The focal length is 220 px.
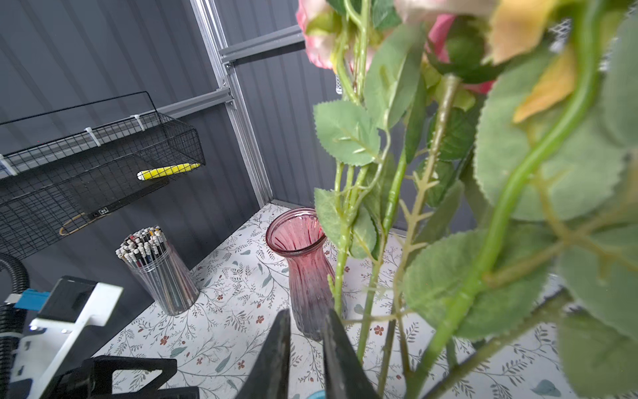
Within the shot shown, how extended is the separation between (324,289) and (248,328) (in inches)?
8.77

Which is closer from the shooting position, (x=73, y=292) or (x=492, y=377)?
(x=73, y=292)

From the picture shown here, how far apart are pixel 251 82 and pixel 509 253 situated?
724 millimetres

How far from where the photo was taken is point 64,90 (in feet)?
1.431

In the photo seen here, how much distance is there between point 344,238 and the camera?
134 mm

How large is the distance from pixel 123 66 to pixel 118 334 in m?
0.565

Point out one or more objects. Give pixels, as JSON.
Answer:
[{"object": "green stems", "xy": [371, 293]}, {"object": "empty pink glass vase", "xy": [308, 270]}]

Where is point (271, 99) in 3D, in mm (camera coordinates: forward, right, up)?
(657, -110, 263)

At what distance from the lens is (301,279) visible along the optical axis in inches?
13.15

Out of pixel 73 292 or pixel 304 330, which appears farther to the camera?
pixel 304 330

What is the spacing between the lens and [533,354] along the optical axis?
0.331 m

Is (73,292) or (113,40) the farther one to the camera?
(113,40)

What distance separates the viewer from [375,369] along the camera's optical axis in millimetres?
63

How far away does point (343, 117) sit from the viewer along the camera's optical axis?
4.70 inches

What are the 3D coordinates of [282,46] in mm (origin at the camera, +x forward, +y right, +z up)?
(553, -65, 343)

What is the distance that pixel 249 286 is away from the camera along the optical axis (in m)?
0.545

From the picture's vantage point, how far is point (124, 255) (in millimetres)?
430

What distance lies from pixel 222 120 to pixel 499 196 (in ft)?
2.481
